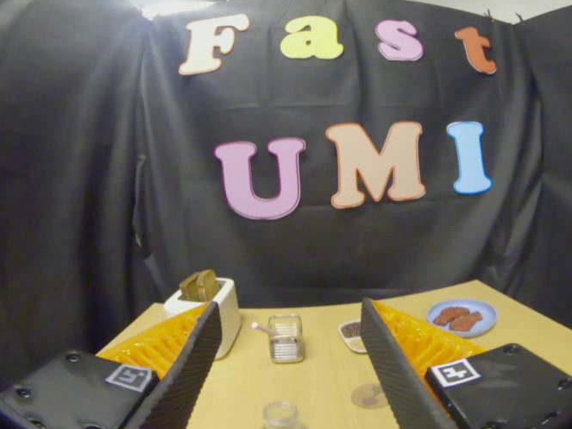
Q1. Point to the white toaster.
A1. x=229, y=313

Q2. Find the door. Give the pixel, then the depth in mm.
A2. There isn't a door in this view.

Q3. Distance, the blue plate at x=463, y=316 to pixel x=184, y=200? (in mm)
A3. roughly 960mm

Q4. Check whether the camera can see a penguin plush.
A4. no

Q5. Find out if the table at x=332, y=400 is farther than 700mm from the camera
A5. no

